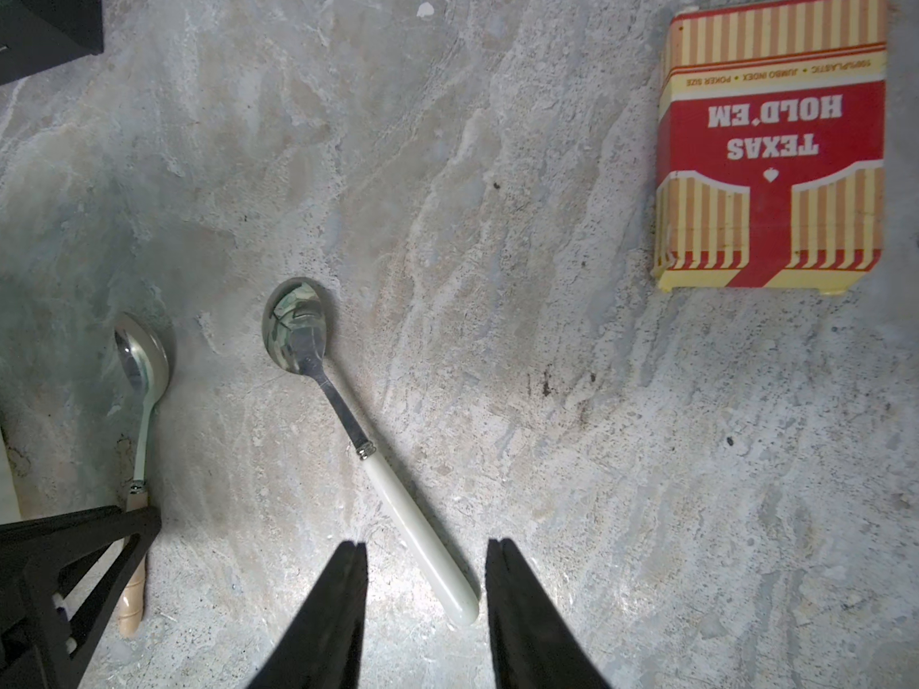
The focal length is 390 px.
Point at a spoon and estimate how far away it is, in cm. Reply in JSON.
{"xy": [296, 326], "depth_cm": 19.4}
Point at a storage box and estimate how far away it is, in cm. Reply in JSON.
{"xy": [771, 108], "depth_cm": 13.6}
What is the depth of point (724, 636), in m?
0.153
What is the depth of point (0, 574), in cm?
14.6
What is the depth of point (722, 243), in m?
0.140
